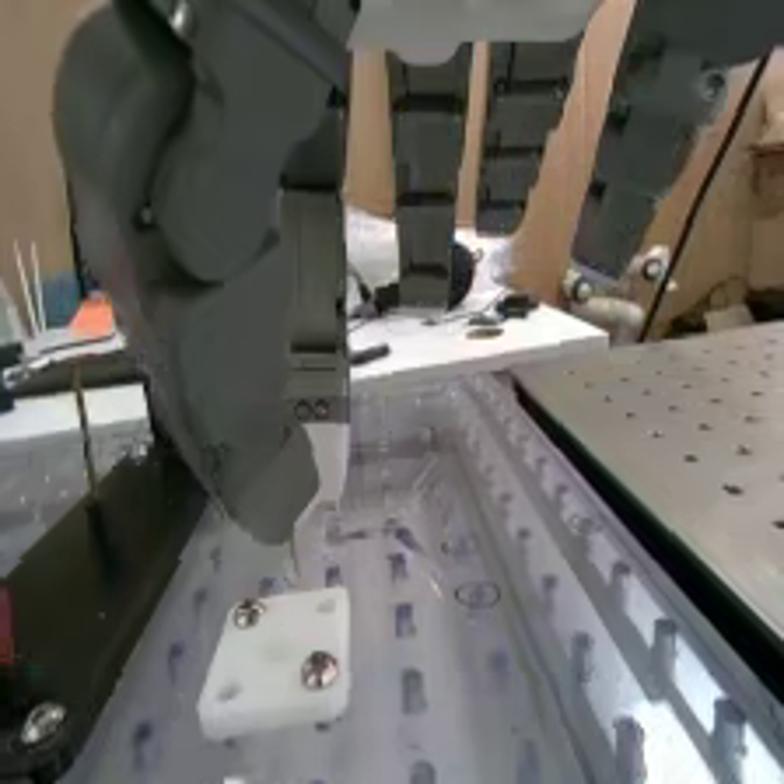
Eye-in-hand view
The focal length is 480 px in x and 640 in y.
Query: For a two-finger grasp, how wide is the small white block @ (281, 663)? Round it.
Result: 4 centimetres
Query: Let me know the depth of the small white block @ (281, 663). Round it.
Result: The camera is 13 centimetres from the small white block @ (281, 663).
